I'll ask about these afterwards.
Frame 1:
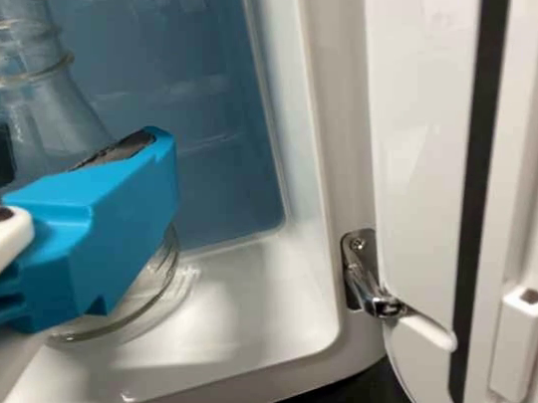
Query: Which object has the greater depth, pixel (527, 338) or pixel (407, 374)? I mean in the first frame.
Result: Pixel (407, 374).
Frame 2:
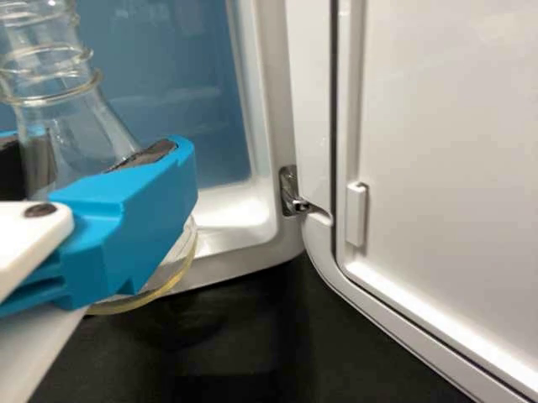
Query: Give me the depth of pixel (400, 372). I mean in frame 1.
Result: About 15.2 centimeters.
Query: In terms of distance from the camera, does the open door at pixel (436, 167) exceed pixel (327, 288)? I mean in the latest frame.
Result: No.
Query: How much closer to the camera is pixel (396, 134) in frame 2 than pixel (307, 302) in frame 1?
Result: 3.8 centimeters.
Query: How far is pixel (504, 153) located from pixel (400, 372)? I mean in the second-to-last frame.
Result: About 9.4 centimeters.
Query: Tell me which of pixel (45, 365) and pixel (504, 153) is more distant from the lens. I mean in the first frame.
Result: Pixel (45, 365).
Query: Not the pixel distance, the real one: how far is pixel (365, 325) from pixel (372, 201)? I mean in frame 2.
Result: About 7.6 centimeters.
